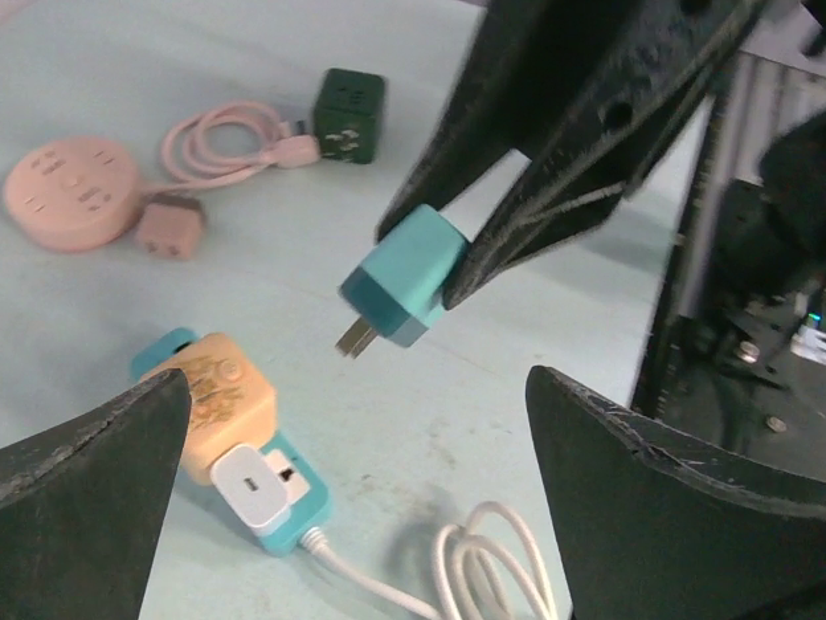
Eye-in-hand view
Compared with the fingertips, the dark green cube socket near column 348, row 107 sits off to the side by 1.1 cm to the left.
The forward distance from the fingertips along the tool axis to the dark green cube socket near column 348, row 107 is 34.6 cm.
